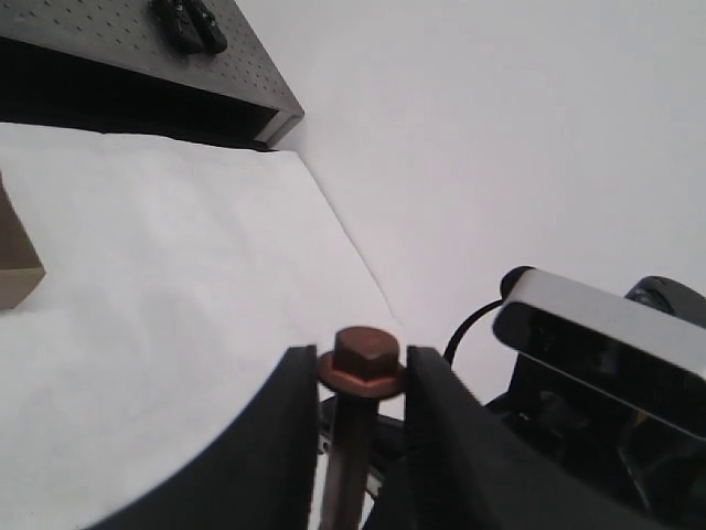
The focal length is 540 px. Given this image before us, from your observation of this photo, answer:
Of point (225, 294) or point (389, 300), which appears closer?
point (225, 294)

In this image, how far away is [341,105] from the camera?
879 millimetres

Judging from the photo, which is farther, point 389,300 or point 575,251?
point 389,300

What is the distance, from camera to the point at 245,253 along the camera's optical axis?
66.8 centimetres

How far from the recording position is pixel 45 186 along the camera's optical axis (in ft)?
1.637

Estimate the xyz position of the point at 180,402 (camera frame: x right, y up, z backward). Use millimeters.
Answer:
(-151, -140, -477)

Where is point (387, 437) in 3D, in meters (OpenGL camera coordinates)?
(0.013, -0.074, -0.208)

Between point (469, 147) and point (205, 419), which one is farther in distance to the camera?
point (469, 147)

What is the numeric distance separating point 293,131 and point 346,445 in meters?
0.853

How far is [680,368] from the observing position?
0.167 metres

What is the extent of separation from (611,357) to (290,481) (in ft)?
0.449

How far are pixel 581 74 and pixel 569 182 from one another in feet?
0.449

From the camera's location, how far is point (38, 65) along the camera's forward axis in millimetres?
533

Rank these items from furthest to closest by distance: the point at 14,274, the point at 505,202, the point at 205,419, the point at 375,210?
the point at 375,210 > the point at 505,202 > the point at 205,419 > the point at 14,274

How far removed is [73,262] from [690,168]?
0.671m

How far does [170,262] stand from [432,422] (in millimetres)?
517

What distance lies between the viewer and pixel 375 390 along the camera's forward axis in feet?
0.363

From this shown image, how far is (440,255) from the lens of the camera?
82.0 centimetres

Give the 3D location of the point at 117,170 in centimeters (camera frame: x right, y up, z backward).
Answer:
(-25.0, 7.5, -58.2)

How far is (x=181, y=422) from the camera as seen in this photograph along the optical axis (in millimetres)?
466

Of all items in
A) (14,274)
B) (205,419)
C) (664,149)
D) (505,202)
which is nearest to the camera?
(14,274)

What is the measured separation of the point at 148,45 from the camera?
2.163 feet

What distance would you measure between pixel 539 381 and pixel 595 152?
0.568 metres
